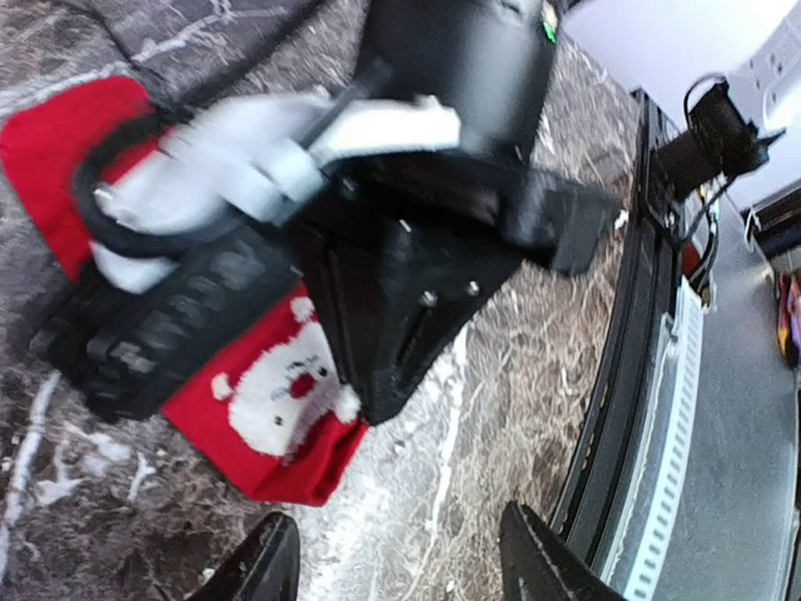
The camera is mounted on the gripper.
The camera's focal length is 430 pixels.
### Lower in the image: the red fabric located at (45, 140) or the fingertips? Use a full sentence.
The fingertips are lower in the image.

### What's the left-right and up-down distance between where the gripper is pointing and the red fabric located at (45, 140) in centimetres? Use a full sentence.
Aiming the tool tip at the red fabric located at (45, 140) without moving forward requires 16.1 centimetres to the left and 9.4 centimetres up.

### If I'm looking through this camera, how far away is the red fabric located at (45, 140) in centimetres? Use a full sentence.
The range from the camera to the red fabric located at (45, 140) is 14.4 centimetres.

